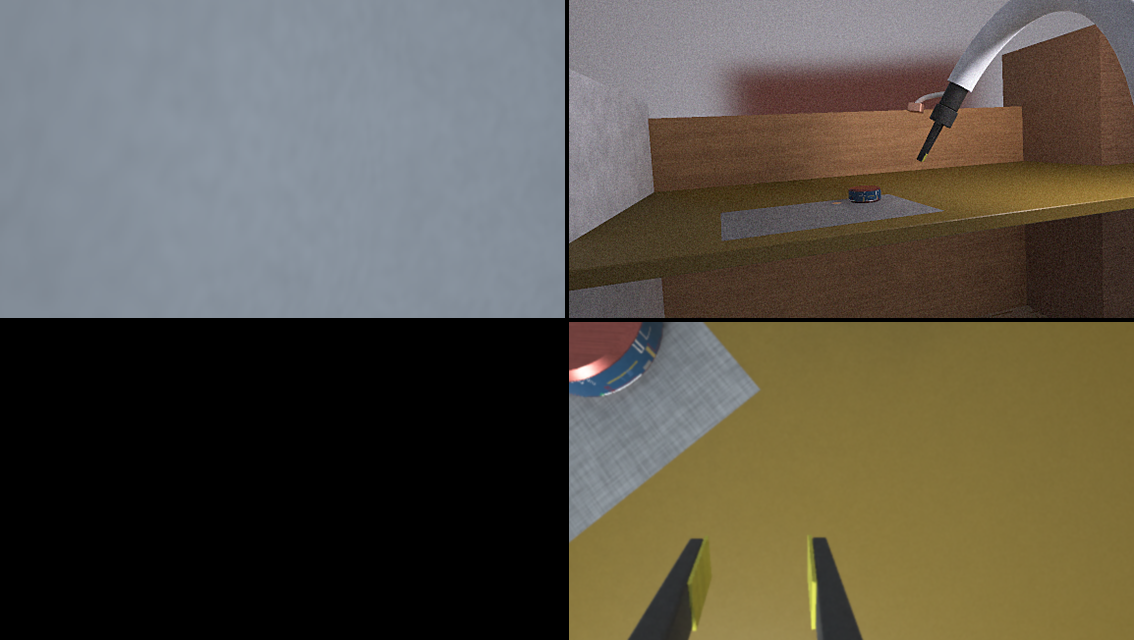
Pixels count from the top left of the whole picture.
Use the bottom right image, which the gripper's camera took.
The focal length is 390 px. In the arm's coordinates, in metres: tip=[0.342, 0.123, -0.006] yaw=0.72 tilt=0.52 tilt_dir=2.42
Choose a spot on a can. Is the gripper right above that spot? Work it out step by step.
Can: pixel (580, 323)
Where the gripper would land: (783, 542)
Gap right in the picture: about -0.108 m
Gap up in the picture: about 0.120 m
Picture right, in the arm's axes = (cos(yaw), sin(yaw)) = (cos(0.72), sin(0.72)) = (0.752, 0.659)
Picture up, in the arm's axes = (-sin(yaw), cos(yaw)) = (-0.659, 0.752)
Move = gap right * picture right + gap up * picture up = -0.108 * (0.752, 0.659) + 0.120 * (-0.659, 0.752) = (-0.160, 0.019) m
New position = tip + move = (0.342, 0.123) + (-0.160, 0.019) = (0.182, 0.142) m
Length of the move = sqrt((-0.160)^2 + 0.019^2) = 0.161 m
Lined up (within 0.02 m)? 0.161 >= 0.02, so no
